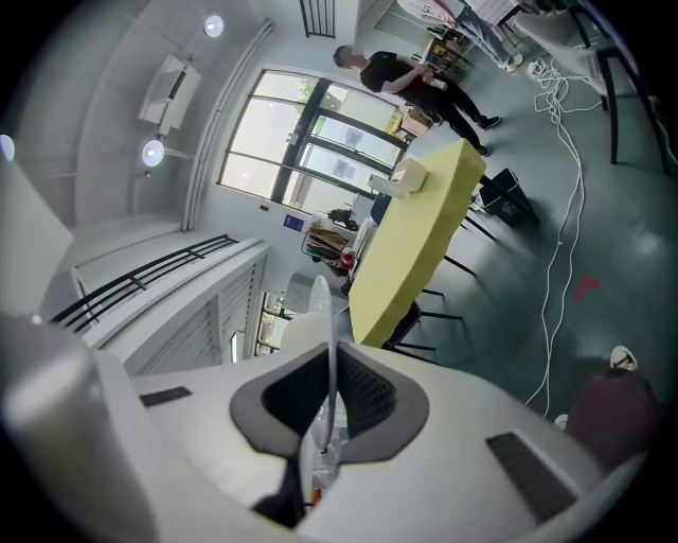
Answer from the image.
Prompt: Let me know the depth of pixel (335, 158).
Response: Roughly 338.7 centimeters from the viewpoint.

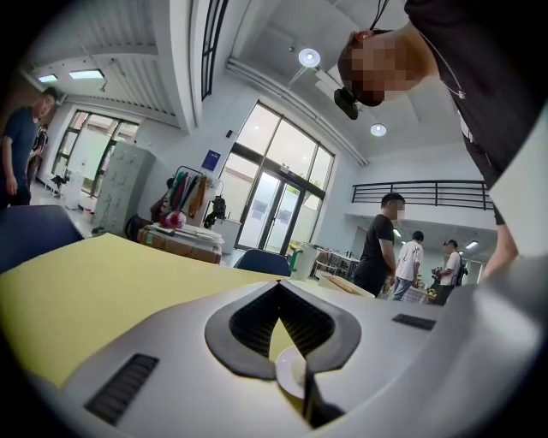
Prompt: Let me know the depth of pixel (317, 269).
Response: Roughly 336.3 centimeters from the viewpoint.

